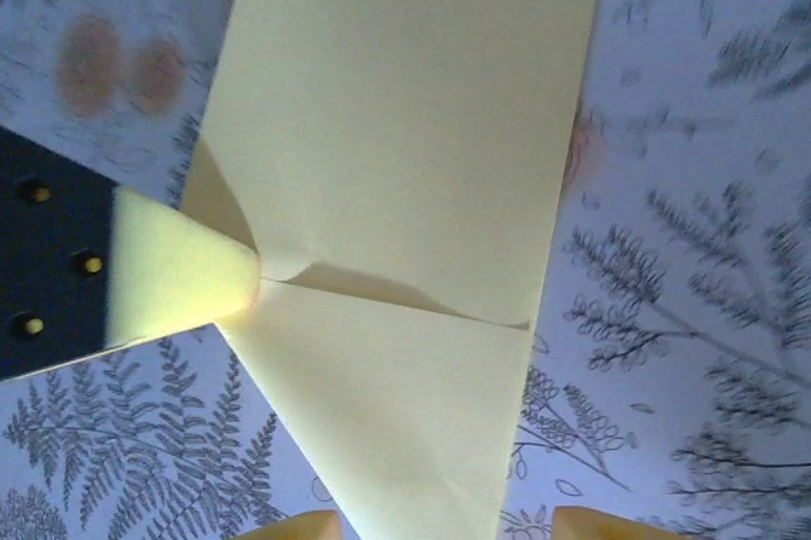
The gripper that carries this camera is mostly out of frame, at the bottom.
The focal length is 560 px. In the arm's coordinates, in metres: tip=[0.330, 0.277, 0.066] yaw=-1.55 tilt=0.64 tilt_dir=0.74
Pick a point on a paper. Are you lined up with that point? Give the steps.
Paper: at (394, 168)
Spot straight below the gripper: (538, 468)
Error right in the picture ≈ -0.038 m
Error up in the picture ≈ 0.082 m
Picture right, in the arm's axes = (cos(yaw), sin(yaw)) = (cos(-1.55), sin(-1.55)) = (0.021, -1.000)
Picture up, in the arm's axes = (-sin(yaw), cos(yaw)) = (1.000, 0.021)
Move = error right × picture right + error up × picture up = -0.038 × (0.021, -1.000) + 0.082 × (1.000, 0.021) = (0.081, 0.040) m
Goal = tip + move = (0.330, 0.277) + (0.081, 0.040) = (0.411, 0.317) m
Distance to move = √(0.081² + 0.040²) = 0.090 m
Lined up (within 0.02 m)? 0.090 ≥ 0.02, so no
